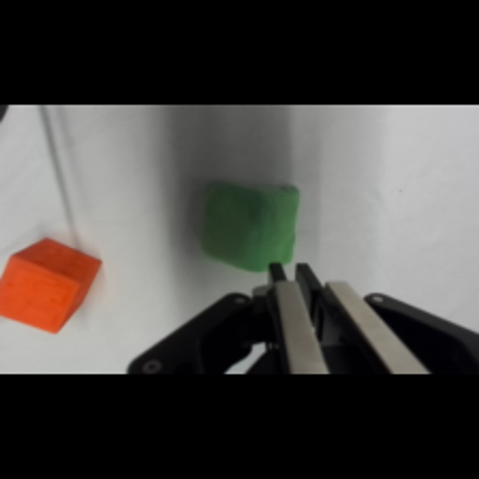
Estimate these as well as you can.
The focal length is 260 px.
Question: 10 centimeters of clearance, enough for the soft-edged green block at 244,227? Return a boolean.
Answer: true

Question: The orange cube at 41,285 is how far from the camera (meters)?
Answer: Looks like 0.211 meters.

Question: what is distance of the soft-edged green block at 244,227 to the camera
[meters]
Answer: I'd estimate 0.230 meters.

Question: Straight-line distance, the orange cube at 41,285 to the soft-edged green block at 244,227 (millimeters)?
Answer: Roughly 174 millimeters.

